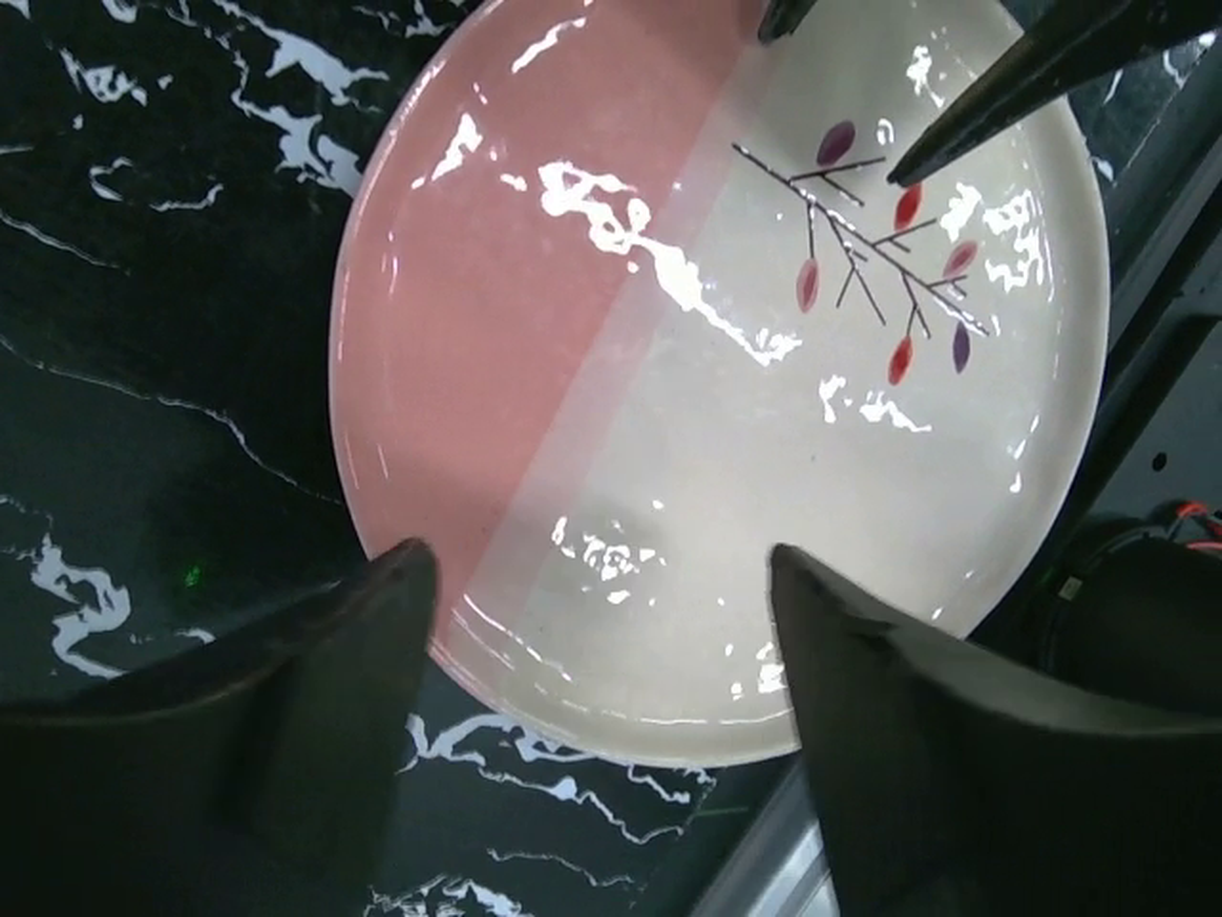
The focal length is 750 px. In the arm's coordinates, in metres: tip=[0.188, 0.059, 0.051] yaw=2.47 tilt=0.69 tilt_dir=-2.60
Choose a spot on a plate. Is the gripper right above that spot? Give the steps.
Plate: pixel (655, 339)
Going straight down, the gripper lands at: (566, 514)
Offset right in the picture ≈ 0.022 m
Offset up in the picture ≈ 0.042 m
Picture right, in the arm's axes = (cos(yaw), sin(yaw)) = (cos(2.47), sin(2.47)) = (-0.783, 0.622)
Picture up, in the arm's axes = (-sin(yaw), cos(yaw)) = (-0.622, -0.783)
Move = offset right × picture right + offset up × picture up = 0.022 × (-0.783, 0.622) + 0.042 × (-0.622, -0.783) = (-0.043, -0.019) m
Goal = tip + move = (0.188, 0.059) + (-0.043, -0.019) = (0.145, 0.040) m
Distance to move = √((-0.043)² + (-0.019)²) = 0.047 m
Lined up (within 0.02 m)? 0.047 ≥ 0.02, so no
